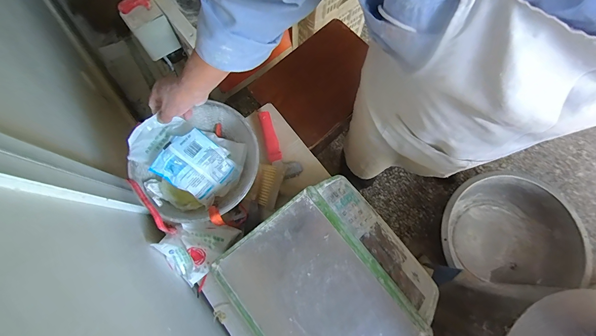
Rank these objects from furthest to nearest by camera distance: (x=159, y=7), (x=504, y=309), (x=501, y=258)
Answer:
(x=501, y=258)
(x=159, y=7)
(x=504, y=309)

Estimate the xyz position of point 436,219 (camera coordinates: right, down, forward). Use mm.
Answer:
(598, 222, 1253)

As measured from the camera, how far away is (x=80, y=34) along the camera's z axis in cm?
140.7

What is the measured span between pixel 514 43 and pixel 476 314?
59.0 cm

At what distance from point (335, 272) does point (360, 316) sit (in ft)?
0.264

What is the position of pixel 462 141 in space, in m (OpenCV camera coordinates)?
(0.223, -0.035, 0.393)

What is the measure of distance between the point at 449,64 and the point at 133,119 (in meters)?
1.183

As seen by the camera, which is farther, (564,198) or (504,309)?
(564,198)

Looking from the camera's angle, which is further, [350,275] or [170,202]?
[170,202]

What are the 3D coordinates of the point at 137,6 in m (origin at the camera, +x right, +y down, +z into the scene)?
(-0.421, -0.423, 0.763)

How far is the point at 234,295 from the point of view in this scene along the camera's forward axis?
49.4cm

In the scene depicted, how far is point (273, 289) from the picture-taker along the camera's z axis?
0.499 metres

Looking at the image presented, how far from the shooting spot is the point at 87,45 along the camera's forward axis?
4.595 ft

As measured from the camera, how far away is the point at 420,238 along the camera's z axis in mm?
1229

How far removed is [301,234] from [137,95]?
117.8 centimetres

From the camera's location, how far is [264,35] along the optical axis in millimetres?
385

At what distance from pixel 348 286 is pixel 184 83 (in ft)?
1.428

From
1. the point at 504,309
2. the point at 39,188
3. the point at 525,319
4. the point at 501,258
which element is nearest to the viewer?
the point at 39,188

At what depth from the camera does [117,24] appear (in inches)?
58.99

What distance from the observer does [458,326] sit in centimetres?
62.6

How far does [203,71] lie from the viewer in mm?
443

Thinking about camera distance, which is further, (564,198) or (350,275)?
(564,198)

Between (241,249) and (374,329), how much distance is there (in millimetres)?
261
